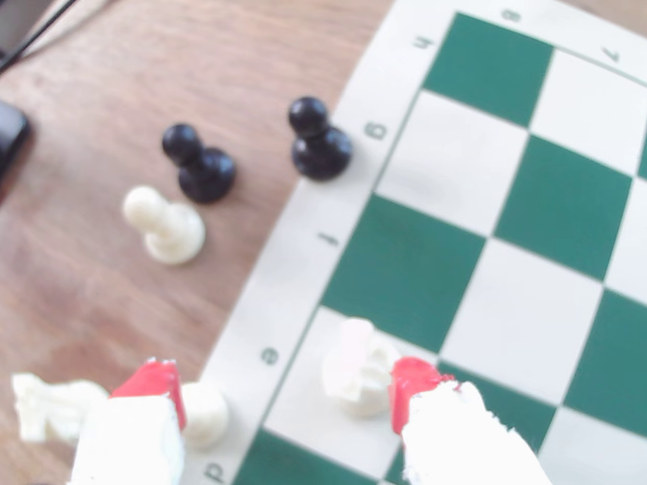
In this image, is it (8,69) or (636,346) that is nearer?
(636,346)

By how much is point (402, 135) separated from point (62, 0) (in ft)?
0.545

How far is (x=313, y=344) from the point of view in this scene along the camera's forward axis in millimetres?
174

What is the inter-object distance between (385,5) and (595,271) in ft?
0.378

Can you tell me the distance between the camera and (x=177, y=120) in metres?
0.206

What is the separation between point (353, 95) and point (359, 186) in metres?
0.031

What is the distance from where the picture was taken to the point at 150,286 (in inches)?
7.41

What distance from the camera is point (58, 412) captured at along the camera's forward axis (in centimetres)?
15.4

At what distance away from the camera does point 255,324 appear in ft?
0.586

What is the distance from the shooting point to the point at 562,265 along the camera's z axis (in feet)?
0.560

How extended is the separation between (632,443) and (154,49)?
20.8 centimetres

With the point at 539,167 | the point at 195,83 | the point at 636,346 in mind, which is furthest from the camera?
the point at 195,83

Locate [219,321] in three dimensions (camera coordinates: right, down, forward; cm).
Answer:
(-3.0, 2.3, 18.1)

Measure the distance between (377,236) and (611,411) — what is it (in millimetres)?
85

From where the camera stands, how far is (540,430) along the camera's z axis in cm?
15.7

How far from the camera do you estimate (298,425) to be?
0.167 meters

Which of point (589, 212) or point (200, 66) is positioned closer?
point (589, 212)

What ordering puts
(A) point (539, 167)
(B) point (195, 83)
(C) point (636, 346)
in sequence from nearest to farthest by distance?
(C) point (636, 346) < (A) point (539, 167) < (B) point (195, 83)

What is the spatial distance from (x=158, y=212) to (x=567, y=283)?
0.115 m

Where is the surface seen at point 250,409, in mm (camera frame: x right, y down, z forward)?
(-20, 46, 171)

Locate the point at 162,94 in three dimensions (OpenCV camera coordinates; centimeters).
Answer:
(-5.6, -5.2, 21.1)

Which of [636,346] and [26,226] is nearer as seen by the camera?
[636,346]

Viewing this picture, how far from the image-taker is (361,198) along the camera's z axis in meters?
0.186
